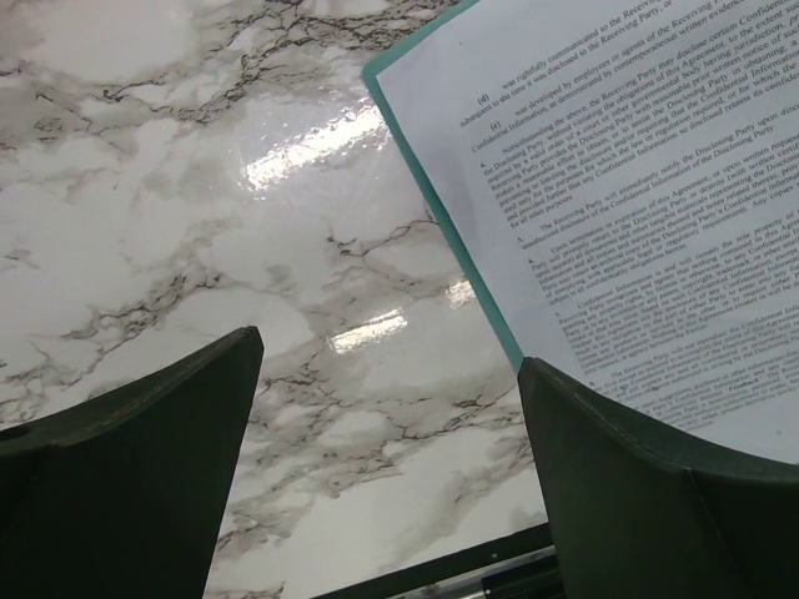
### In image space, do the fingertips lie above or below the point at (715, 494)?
Above.

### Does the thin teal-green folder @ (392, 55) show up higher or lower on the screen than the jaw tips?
Higher.

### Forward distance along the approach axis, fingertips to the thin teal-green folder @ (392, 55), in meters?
0.157 m.

